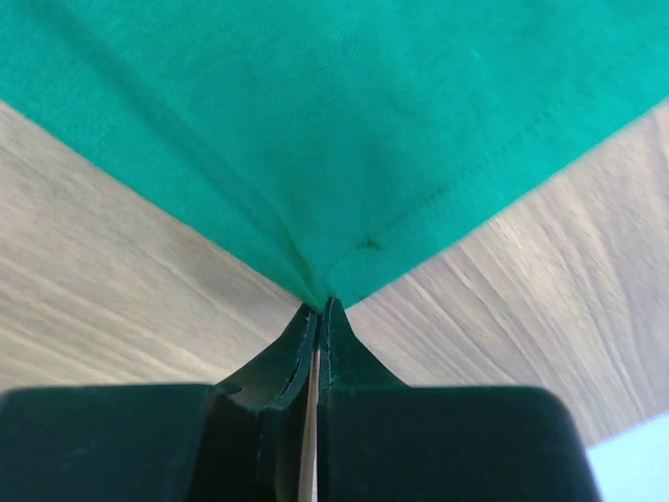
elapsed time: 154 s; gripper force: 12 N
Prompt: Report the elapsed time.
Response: The elapsed time is 154 s.

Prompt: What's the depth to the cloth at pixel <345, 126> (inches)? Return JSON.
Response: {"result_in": 4.7}

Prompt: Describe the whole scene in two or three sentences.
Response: A piece of green fabric lies on a surface with a wood-grain pattern. The dark jaws of a gripper reach in from the bottom edge, with their tips at a corner of the fabric. A pale bluish area is visible in the lower right corner.

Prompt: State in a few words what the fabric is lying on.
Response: A wood-grain surface.

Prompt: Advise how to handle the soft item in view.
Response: Pinch it firmly near the edge and lift slowly so it doesn't slip or bunch up.

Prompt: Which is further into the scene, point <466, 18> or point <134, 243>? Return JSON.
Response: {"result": "point <134, 243>"}

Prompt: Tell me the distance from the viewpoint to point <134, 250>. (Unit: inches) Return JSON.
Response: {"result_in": 5.1}

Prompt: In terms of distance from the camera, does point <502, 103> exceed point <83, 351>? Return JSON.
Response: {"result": false}

